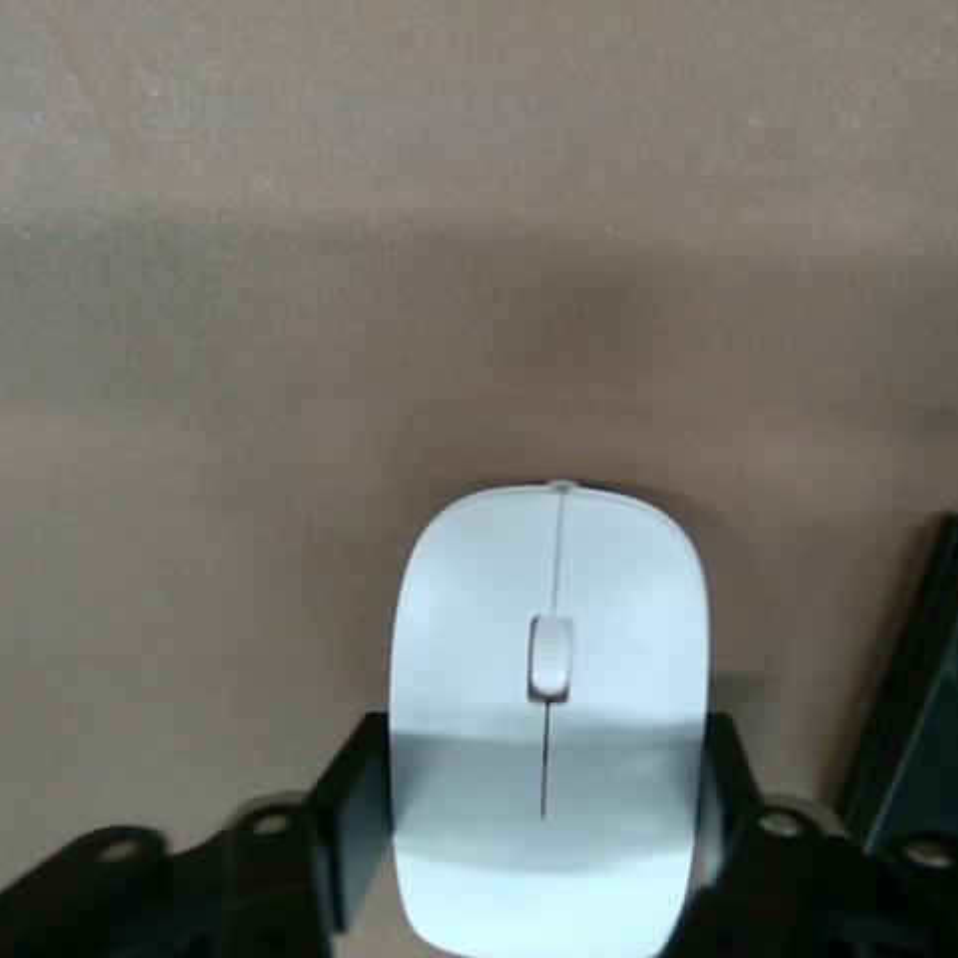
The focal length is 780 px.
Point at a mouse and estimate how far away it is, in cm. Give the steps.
Position in the image: (551, 653)
Edges: (390, 719), (703, 719)
Span in the image = 703 − 390 = 313 px
Physical span ≈ 5.5 cm
Distance = focal length × physical span ÷ span in the image = 780 × 5.5 ÷ 313 = 13.7 cm
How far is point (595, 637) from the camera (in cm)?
13.4
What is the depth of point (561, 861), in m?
0.14
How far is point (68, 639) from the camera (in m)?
0.15
